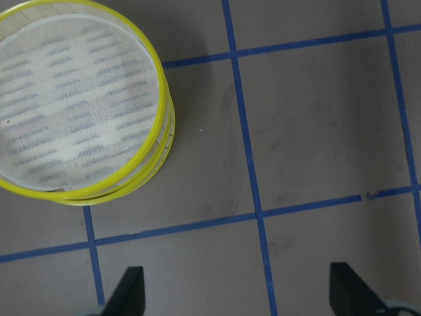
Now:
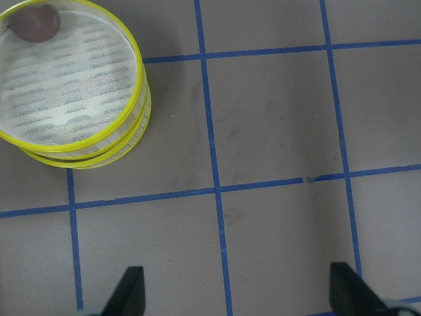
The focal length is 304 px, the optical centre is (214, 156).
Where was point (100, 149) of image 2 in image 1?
[120, 185]
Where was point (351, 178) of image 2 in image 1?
[419, 192]
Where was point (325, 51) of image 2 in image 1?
[384, 37]
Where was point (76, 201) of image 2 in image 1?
[96, 237]
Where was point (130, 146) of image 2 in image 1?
[154, 172]
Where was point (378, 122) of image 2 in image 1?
out of view
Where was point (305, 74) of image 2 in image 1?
[360, 68]
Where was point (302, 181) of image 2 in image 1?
[360, 198]
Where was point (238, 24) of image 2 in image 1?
[274, 11]
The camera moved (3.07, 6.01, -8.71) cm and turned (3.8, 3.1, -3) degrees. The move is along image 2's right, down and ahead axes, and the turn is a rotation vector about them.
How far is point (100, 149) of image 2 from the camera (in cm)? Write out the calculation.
In image 1: (120, 185)
Lens distortion: small
Without the rotation = (120, 185) rotated by (-3.8, -3.1, 3) degrees = (99, 201)
Shift in y = 201 − 149 = 52 px
Pixels from centre = 201 − 156 = 45 px
Depth = (focal length × move down − pixels from centre × move ahead) ÷ shift = (304 × 6.01 − 45 × (-8.71)) ÷ 52 = (1827.04 − (-391.95)) ÷ 52 = 2218.99 ÷ 52 = 42.7 cm
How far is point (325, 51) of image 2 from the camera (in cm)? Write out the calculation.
In image 1: (384, 37)
Lens distortion: small
Without the rotation = (384, 37) rotated by (-3.8, -3.1, 3) degrees = (365, 71)
Shift in x = 365 − 325 = 40 px
Pixels from centre = 365 − 214 = 151 px
Depth = (focal length × move right − pixels from centre × move ahead) ÷ shift = (304 × 3.07 − 151 × (-8.71)) ÷ 40 = (933.28 − (-1315.21)) ÷ 40 = 2248.49 ÷ 40 = 56.2 cm
